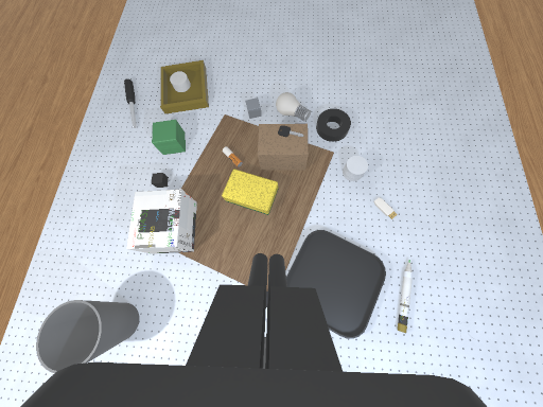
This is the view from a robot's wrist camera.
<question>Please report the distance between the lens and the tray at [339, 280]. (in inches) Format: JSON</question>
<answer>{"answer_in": 16.1}</answer>
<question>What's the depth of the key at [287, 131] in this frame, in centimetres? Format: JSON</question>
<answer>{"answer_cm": 42.9}</answer>
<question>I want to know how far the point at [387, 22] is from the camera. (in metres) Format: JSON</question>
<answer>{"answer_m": 0.594}</answer>
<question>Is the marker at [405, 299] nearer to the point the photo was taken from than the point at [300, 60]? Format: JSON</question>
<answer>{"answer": true}</answer>
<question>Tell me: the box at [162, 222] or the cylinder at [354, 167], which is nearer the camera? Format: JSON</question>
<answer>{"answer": "box"}</answer>
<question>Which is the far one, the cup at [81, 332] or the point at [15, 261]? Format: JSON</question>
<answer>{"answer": "point at [15, 261]"}</answer>
